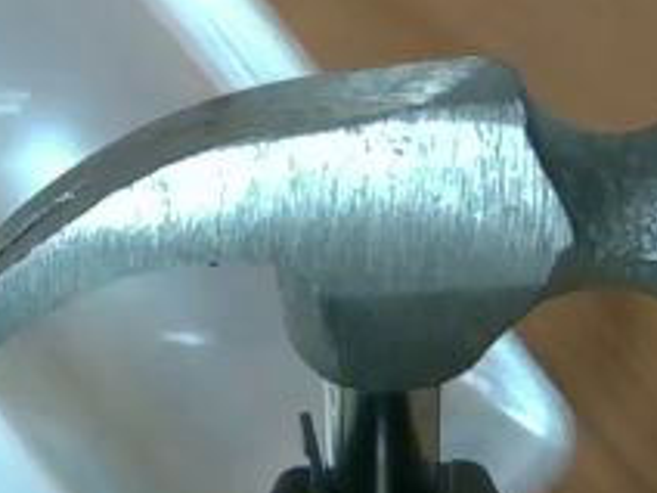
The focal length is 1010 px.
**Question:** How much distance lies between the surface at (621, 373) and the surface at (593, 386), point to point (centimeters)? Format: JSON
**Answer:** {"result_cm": 1.3}

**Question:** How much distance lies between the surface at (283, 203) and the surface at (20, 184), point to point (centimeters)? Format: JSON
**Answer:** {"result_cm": 35.4}

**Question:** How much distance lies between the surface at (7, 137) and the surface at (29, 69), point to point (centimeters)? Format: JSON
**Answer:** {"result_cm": 2.9}

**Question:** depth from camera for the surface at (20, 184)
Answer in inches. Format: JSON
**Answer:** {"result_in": 16.0}

